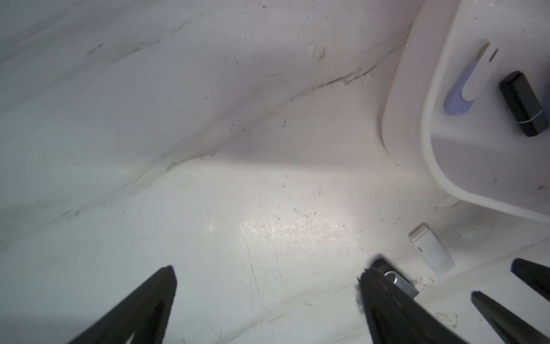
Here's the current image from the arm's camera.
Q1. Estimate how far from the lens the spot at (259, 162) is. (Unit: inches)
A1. Approx. 7.1 inches.

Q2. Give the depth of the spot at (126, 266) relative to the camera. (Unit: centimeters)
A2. Approx. 19.3 centimeters.

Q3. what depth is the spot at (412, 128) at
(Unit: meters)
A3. Approx. 0.123 meters.

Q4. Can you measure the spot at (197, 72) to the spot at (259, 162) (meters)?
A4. Approx. 0.090 meters.

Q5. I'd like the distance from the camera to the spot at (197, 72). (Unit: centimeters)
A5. Approx. 16.6 centimeters.

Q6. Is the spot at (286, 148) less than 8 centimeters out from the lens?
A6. No.

